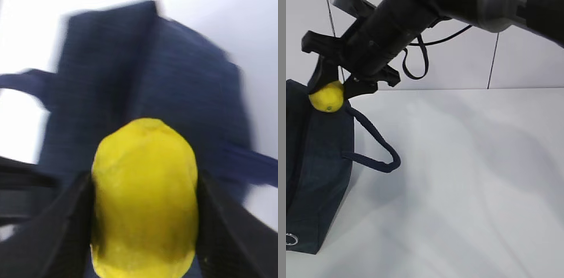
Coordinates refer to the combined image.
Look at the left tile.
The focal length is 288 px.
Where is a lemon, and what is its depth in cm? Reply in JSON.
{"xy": [144, 200], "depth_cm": 9.6}
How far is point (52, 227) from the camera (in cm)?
7.7
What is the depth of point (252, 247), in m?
0.068
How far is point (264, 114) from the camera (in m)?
0.261
